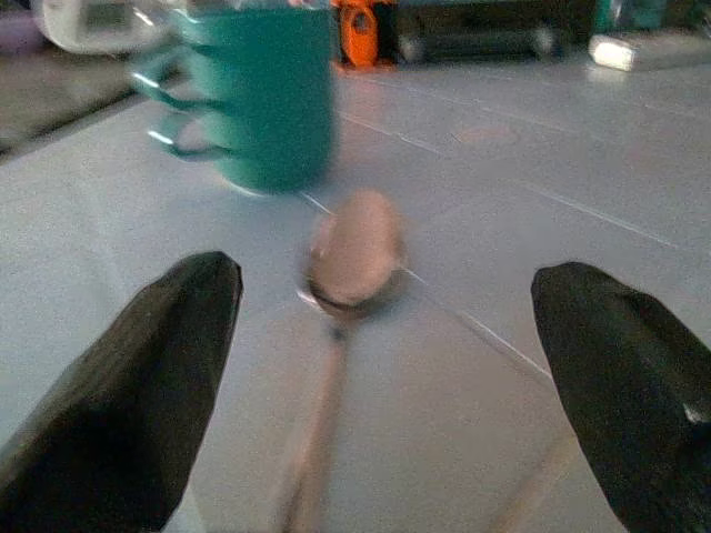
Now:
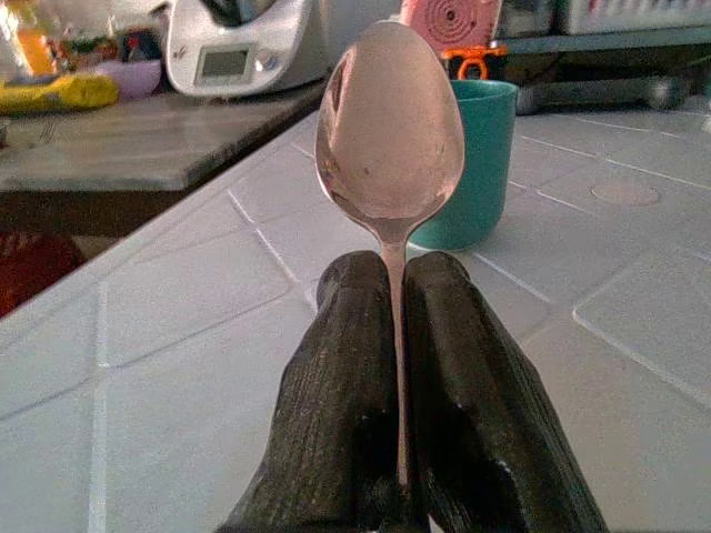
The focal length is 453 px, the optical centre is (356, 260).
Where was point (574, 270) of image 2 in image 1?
[405, 208]
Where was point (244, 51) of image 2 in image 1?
[130, 2]
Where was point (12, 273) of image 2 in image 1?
out of view
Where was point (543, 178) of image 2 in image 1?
[411, 124]
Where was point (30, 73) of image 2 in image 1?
out of view
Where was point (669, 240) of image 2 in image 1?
[510, 177]
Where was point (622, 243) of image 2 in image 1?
[464, 181]
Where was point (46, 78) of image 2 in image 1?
out of view
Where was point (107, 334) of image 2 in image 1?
out of view
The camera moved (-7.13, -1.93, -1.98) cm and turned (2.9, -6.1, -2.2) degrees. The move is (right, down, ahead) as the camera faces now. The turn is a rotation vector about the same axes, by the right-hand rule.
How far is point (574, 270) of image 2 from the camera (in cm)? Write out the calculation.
In image 1: (405, 208)
Lens distortion: small
With the camera's turn undone = (405, 208) rotated by (-2.9, 6.1, 2.2) degrees = (456, 233)
Disparity in x = 456 - 574 = -118 px
Pixels from centre = 456 - 356 = 100 px
Depth = (focal length * move right - pixels from centre * move ahead) / disparity = (453 * (-7.13) - 100 * (-1.98)) / (-118) = (-3229.89 - (-198)) / (-118) = -3031.89 / (-118) = 25.7 cm
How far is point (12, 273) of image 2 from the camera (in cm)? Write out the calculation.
In image 1: out of view, so can't triangulate
Estimated depth ≈ 95.4 cm
